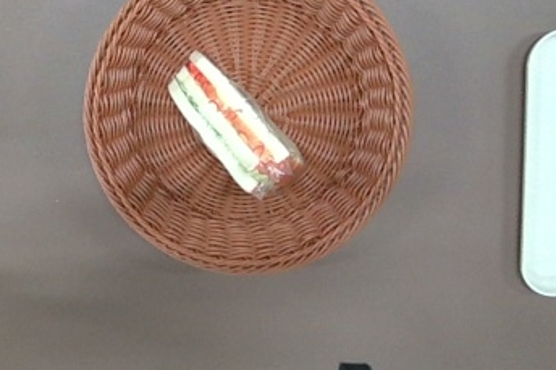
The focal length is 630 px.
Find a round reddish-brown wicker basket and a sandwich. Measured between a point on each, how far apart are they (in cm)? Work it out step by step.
Round reddish-brown wicker basket: pixel (332, 20), depth ~ 57.1 cm
Sandwich: pixel (238, 126), depth ~ 52.0 cm
Offset in the image plane ~ 13.4 cm
Depth offset = 57.1 - 52.0 = 5.1 cm
Total distance = sqrt(offset in the image plane**2 + depth offset**2) = sqrt(13.4**2 + 5.1**2) = 14.3 cm
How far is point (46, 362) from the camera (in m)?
0.677
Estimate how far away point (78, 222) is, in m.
0.645
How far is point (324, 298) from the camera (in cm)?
65.1
